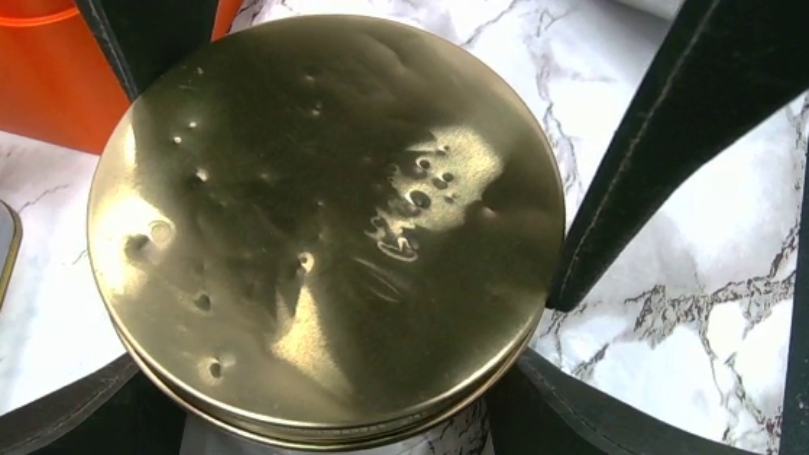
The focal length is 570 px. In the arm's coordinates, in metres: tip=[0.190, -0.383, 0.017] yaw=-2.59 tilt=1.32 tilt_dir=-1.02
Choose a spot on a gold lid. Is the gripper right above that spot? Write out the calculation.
Gold lid: at (327, 205)
Going straight down, the gripper lands at: (344, 342)
Error right in the image ≈ 0.000 m
Error up in the image ≈ 0.004 m
Image right, in the arm's axes = (cos(yaw), sin(yaw)) = (cos(-2.59), sin(-2.59)) = (-0.852, -0.524)
Image up, in the arm's axes = (-sin(yaw), cos(yaw)) = (0.524, -0.852)
Move = error right × image right + error up × image up = 0.000 × (-0.852, -0.524) + 0.004 × (0.524, -0.852) = (0.002, -0.003) m
Target = tip + move = (0.190, -0.383) + (0.002, -0.003) = (0.192, -0.386) m
Distance to move = √(0.002² + (-0.003)²) = 0.004 m
Lined up (within 0.02 m)? 0.004 < 0.02, so yes
